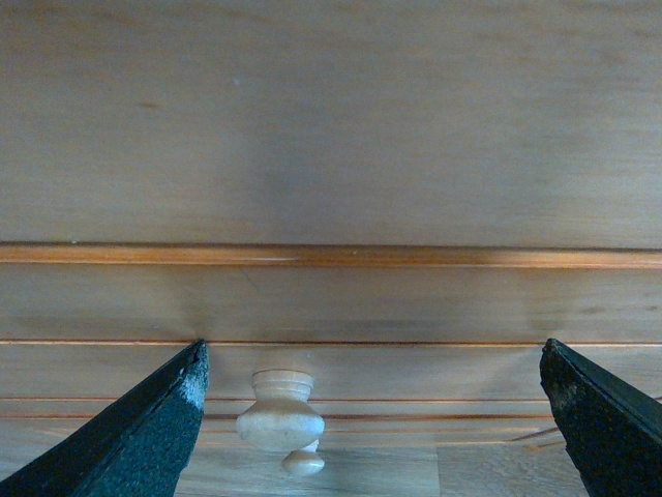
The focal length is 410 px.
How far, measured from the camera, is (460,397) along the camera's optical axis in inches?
5.47

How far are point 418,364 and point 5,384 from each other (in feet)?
0.42

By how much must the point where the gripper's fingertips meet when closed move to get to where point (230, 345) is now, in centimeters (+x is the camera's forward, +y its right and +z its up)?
(0.1, -3.3, 0.0)

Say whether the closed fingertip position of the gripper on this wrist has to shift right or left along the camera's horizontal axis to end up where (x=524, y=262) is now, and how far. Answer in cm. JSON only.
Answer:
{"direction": "right", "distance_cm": 2.4}

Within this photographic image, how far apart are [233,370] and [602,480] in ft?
0.30

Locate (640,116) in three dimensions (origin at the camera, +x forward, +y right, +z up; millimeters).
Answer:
(49, 37, 16)

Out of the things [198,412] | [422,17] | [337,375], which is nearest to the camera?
[422,17]

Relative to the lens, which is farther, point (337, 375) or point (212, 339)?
point (337, 375)

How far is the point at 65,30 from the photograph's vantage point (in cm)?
4.0

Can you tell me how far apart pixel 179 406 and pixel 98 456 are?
0.02 m

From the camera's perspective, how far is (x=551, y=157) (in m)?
0.05

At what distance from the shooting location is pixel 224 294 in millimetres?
77

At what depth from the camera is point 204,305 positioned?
82 millimetres

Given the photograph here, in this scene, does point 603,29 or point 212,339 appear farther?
point 212,339

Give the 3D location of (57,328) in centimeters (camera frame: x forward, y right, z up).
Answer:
(9.2, -6.2, -1.7)

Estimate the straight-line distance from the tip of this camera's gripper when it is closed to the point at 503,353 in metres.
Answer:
0.04

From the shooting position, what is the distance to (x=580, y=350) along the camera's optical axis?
105 millimetres

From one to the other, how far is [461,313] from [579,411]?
0.03 metres

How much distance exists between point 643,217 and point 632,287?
0.87 inches

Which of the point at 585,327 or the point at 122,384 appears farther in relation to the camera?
the point at 122,384

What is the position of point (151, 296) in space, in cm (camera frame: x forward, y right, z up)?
(7.9, -3.5, -0.8)

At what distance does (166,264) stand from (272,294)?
1.9cm

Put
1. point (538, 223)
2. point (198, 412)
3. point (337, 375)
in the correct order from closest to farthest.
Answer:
point (538, 223) < point (198, 412) < point (337, 375)

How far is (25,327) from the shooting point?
0.09 meters

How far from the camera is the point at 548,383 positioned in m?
0.09

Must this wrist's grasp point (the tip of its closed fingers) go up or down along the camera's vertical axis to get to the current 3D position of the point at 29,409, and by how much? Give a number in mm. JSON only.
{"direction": "down", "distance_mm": 37}

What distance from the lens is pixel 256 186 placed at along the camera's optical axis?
0.185 ft
